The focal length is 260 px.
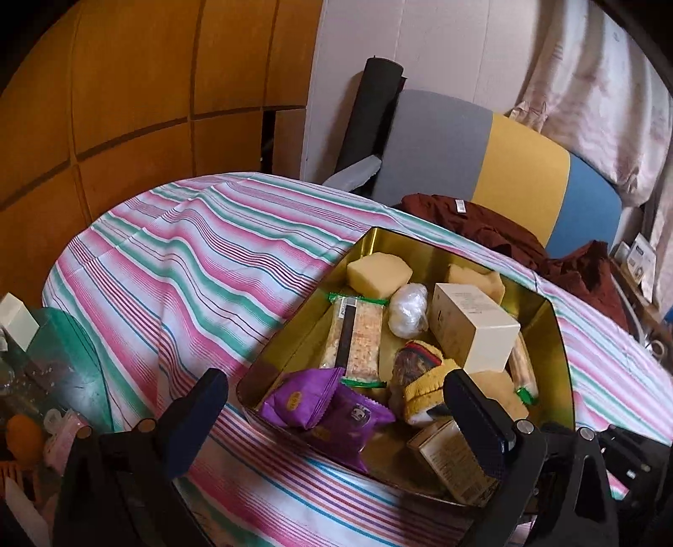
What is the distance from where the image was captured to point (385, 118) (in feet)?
2.91

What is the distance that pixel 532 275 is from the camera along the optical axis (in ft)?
1.33

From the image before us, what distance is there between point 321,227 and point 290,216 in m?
0.06

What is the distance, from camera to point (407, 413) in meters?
0.16

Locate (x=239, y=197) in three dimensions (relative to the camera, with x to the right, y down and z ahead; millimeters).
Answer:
(-193, -197, 476)

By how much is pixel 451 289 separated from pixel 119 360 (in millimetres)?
342

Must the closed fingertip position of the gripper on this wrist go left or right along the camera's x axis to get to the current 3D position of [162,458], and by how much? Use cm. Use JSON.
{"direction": "left", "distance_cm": 5.0}

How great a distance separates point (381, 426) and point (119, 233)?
1.672ft

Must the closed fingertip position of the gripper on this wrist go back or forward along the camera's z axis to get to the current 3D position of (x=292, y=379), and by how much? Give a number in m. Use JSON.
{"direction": "forward", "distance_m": 0.045}

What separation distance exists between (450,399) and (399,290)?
17.9cm

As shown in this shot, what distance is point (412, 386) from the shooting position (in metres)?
0.17

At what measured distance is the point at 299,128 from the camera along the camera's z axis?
112.2 centimetres

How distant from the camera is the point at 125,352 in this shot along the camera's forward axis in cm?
19.1

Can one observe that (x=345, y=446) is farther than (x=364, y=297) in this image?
No

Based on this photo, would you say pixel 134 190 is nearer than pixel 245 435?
No

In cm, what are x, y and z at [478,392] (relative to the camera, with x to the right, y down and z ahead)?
(5.6, 3.8, 8.4)

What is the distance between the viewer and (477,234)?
2.420 feet

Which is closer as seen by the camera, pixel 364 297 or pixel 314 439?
pixel 314 439

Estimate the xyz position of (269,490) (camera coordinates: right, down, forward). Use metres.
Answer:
(-0.045, 0.138, 0.138)

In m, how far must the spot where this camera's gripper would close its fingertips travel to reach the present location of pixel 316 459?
0.07

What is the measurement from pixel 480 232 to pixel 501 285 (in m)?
0.58

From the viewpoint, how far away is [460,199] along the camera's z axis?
84.4 cm

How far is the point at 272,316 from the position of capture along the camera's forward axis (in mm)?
261

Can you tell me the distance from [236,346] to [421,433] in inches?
6.84

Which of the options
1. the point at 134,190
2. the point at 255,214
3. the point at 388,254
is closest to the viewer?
the point at 388,254

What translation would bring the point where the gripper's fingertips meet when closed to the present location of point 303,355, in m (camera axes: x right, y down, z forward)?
(-0.027, 0.021, 0.099)

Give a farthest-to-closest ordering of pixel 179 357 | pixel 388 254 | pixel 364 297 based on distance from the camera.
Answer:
pixel 388 254, pixel 364 297, pixel 179 357
